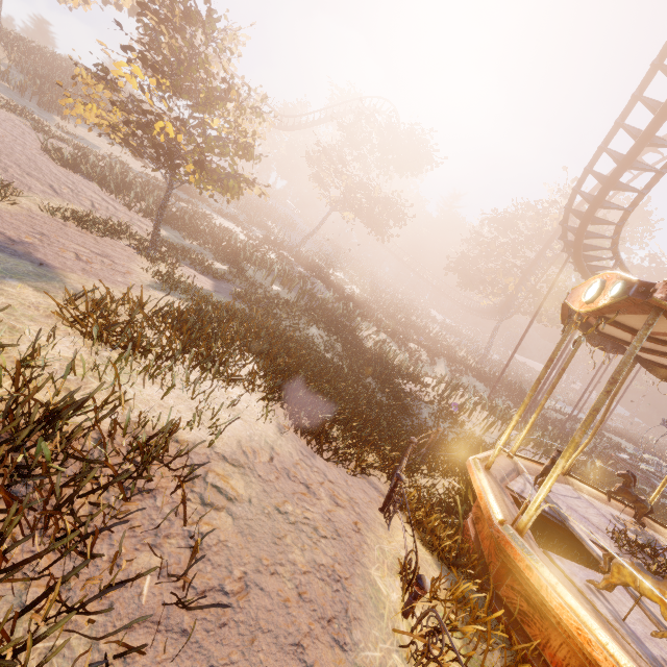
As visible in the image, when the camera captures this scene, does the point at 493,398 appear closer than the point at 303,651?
No

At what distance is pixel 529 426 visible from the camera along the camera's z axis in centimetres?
767

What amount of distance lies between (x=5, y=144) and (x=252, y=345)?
14.4 metres

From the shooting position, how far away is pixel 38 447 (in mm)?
2484

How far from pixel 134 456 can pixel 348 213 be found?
3634 cm

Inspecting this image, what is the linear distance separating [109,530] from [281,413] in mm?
3510

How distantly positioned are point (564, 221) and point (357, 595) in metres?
18.0

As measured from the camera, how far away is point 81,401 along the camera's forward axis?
283cm

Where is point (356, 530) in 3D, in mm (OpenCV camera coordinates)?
(301, 2533, 4277)

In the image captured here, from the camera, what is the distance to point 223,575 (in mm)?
2646

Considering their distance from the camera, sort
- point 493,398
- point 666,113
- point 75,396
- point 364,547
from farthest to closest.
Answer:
point 493,398
point 666,113
point 364,547
point 75,396

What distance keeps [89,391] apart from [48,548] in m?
2.07

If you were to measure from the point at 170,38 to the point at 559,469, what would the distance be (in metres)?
13.4

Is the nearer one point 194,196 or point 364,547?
point 364,547

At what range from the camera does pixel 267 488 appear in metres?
3.95

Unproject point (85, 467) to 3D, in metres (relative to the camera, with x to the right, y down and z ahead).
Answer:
(-1.97, 1.07, 2.66)

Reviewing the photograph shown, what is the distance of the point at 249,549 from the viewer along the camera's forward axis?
2992 millimetres

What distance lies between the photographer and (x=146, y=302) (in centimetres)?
608

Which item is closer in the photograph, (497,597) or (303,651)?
(303,651)

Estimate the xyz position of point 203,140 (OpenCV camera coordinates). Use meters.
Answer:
(-3.55, -5.29, 9.12)

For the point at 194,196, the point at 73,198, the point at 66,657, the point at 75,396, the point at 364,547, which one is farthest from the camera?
the point at 194,196

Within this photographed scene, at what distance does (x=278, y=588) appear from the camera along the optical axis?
2.79m

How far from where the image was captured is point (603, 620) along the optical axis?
11.7 feet
